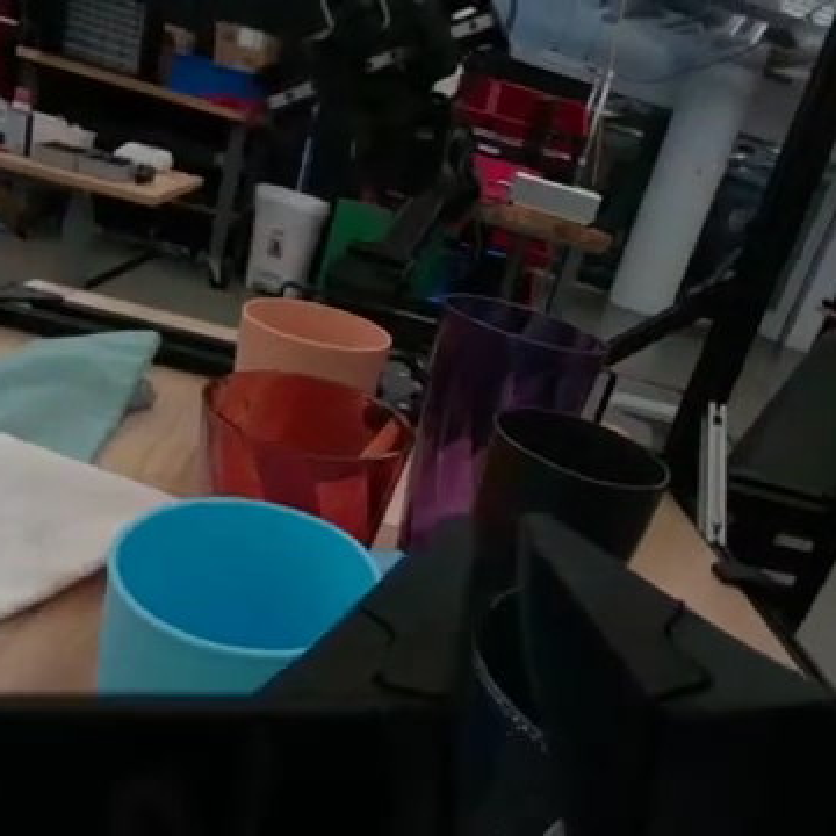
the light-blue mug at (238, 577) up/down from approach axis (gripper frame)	down 9.4 cm
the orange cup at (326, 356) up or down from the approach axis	down
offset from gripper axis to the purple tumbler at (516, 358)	right 2.8 cm, down 3.9 cm
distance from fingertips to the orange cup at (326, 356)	26.2 cm
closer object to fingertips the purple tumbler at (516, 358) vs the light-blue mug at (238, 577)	the light-blue mug
